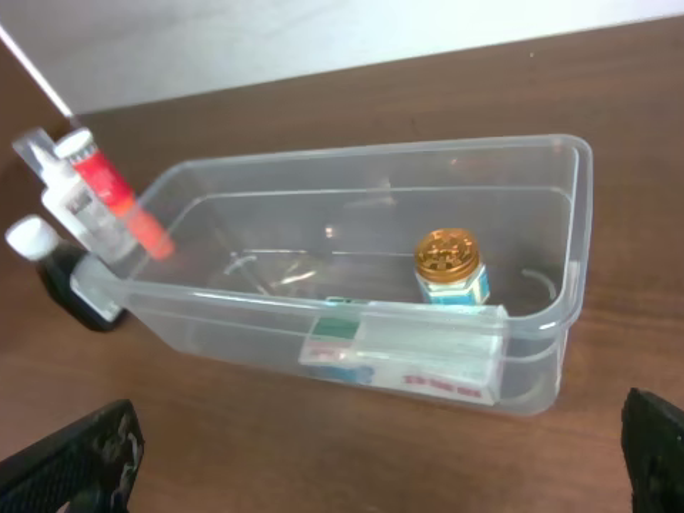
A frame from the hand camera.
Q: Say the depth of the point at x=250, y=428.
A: 30.8 centimeters.
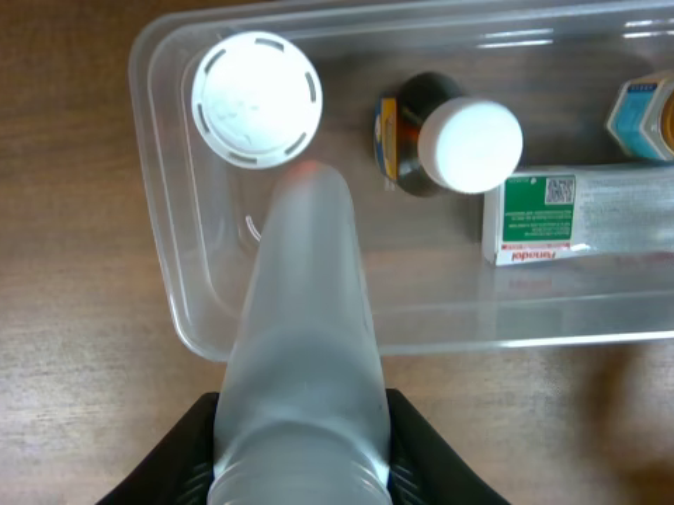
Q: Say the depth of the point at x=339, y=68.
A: 24.8 centimeters.
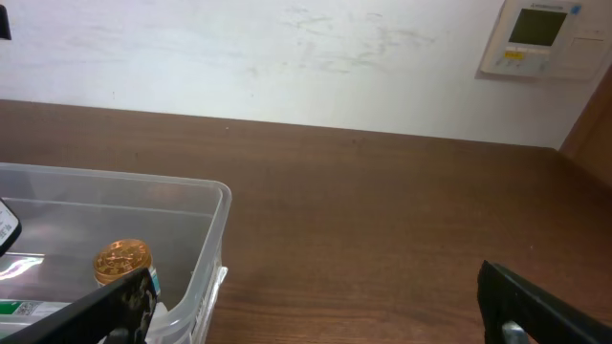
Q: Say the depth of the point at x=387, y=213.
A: 41.1 centimeters.
